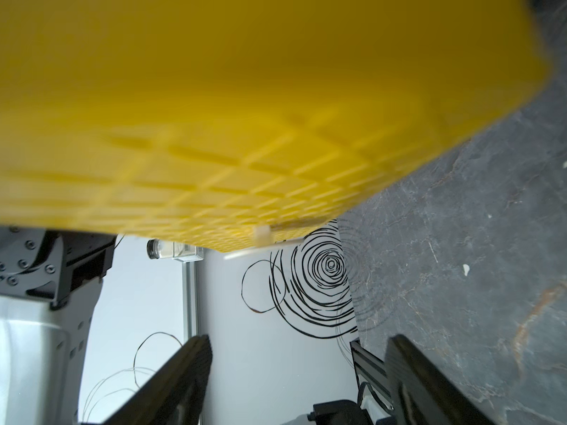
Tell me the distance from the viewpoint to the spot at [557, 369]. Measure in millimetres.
I'd say 148 mm.
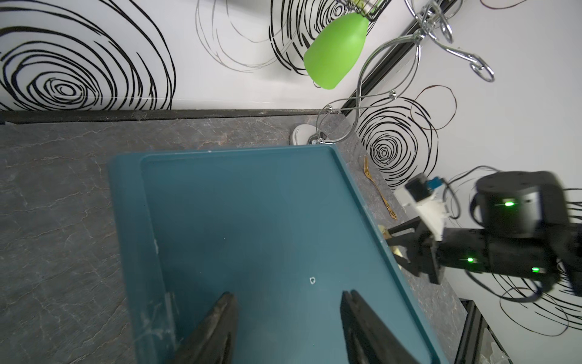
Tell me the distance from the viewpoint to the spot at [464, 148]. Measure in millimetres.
I'd say 580 mm.
